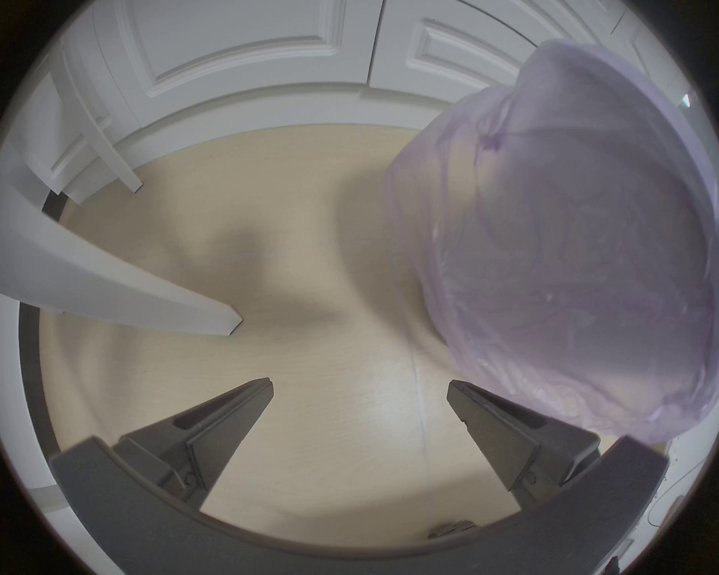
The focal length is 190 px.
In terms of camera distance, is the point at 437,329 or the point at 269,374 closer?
the point at 269,374

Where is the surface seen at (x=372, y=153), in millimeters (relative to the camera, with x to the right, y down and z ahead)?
(23, -226, 286)

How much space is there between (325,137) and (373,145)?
0.09 metres

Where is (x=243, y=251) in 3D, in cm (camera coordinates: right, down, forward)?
(-14.4, -4.7, 21.9)

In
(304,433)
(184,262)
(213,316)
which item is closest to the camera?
(213,316)

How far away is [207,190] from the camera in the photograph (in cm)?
23.2

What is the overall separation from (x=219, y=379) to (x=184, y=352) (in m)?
0.06

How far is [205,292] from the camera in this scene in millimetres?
200

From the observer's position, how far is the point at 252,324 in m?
0.20

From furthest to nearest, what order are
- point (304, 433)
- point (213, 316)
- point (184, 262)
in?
point (184, 262) → point (304, 433) → point (213, 316)

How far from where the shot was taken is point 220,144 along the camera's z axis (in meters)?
0.26

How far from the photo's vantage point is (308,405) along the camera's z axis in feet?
0.61

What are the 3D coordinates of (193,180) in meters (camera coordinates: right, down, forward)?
(-0.274, -0.178, 0.234)

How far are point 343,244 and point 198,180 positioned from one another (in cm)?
27.3

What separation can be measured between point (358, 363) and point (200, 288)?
0.699 ft

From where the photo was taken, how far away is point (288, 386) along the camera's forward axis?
18.9 cm

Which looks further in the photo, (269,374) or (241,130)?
(241,130)

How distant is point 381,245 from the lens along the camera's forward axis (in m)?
0.24

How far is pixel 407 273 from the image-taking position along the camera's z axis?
0.24 m

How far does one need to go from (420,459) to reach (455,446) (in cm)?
5.1

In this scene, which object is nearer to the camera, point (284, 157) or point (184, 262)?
point (184, 262)

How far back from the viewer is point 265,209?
23.6cm

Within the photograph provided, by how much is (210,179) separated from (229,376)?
11.62 inches
